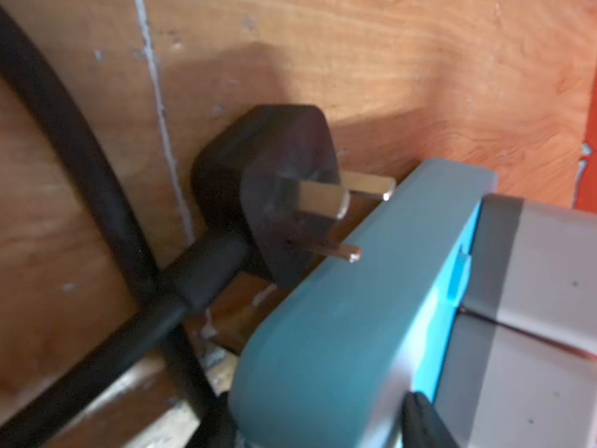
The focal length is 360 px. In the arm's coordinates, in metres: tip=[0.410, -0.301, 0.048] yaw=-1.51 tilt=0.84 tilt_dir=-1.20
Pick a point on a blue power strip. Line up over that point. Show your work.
Blue power strip: pixel (355, 326)
Where the gripper would land: (316, 409)
Offset right in the image ≈ 0.002 m
Offset up in the image ≈ 0.026 m
Image right, in the arm's axes = (cos(yaw), sin(yaw)) = (cos(-1.51), sin(-1.51)) = (0.061, -0.998)
Image up, in the arm's axes = (-sin(yaw), cos(yaw)) = (0.998, 0.061)
Move = offset right × image right + offset up × image up = 0.002 × (0.061, -0.998) + 0.026 × (0.998, 0.061) = (0.026, 0.000) m
Goal = tip + move = (0.410, -0.301) + (0.026, 0.000) = (0.436, -0.301) m
Distance to move = √(0.026² + 0.000²) = 0.026 m
Lined up already (within 0.02 m)? 0.026 ≥ 0.02, so no
